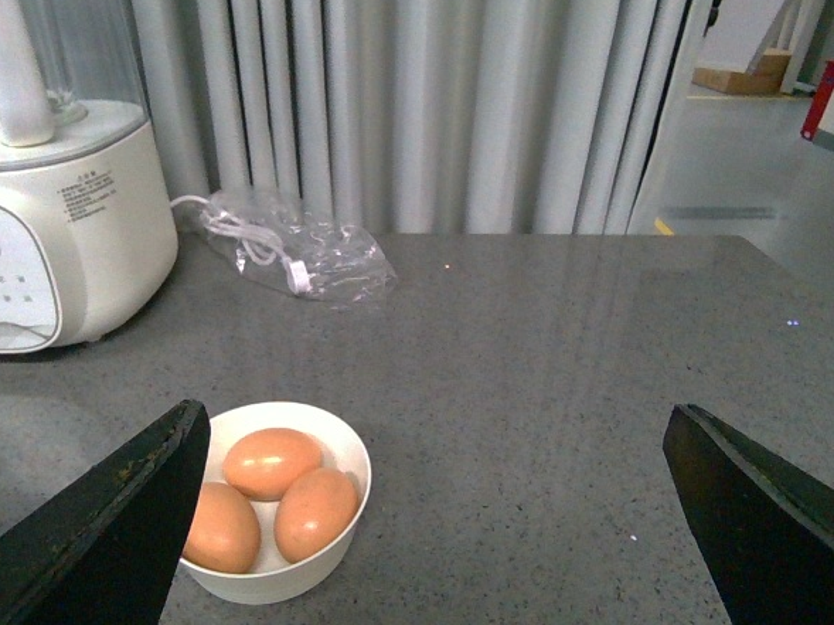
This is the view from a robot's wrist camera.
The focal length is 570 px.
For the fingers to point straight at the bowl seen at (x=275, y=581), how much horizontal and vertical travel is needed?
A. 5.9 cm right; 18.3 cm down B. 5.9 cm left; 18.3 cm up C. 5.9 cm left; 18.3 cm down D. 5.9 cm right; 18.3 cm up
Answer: C.
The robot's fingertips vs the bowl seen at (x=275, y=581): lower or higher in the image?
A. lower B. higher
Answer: B.
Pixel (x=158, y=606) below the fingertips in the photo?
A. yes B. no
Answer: A.
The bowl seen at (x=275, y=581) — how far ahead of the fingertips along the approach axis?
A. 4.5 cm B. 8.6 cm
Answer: B.
